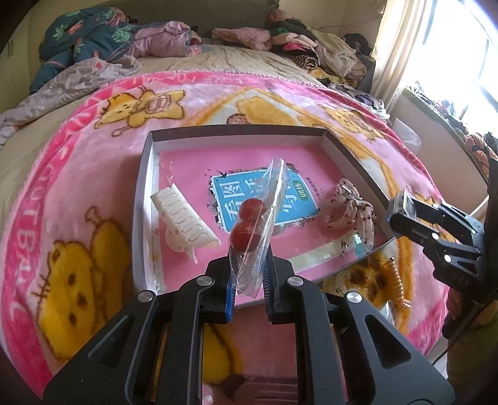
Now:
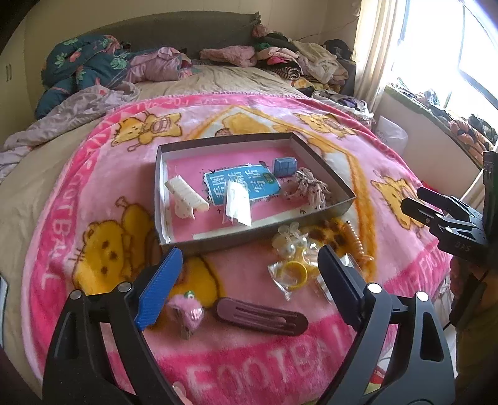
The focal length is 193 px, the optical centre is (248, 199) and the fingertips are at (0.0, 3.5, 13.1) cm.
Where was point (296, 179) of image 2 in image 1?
[341, 199]
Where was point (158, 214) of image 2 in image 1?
[139, 244]
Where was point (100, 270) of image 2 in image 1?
[68, 316]
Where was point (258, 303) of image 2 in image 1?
[284, 374]
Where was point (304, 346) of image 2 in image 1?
out of view
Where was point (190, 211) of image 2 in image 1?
[188, 245]
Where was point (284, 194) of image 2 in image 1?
[325, 219]
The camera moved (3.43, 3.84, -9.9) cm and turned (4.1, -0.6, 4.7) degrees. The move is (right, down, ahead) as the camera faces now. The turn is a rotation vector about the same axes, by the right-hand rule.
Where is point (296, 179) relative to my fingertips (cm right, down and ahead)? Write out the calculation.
In image 1: (341, 199)
Lens distortion: too large to triangulate
Estimated depth: about 30.7 cm
Right of the camera: about 7.8 cm
Down from the camera: about -3.1 cm
From the fingertips = (right, down, depth) - fingertips = (7.8, -3.1, 30.7) - (0.0, 3.5, 13.1) = (7.8, -6.6, 17.6) cm
Between the fingers? no
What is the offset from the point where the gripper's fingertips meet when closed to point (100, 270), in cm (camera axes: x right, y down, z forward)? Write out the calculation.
In image 1: (68, 316)
Lens distortion: too large to triangulate
Estimated depth: about 18.2 cm
Right of the camera: about -19.3 cm
Down from the camera: about 9.3 cm
From the fingertips = (right, down, depth) - fingertips = (-19.3, 9.3, 18.2) - (0.0, 3.5, 13.1) = (-19.3, 5.8, 5.1) cm
Between the fingers? no
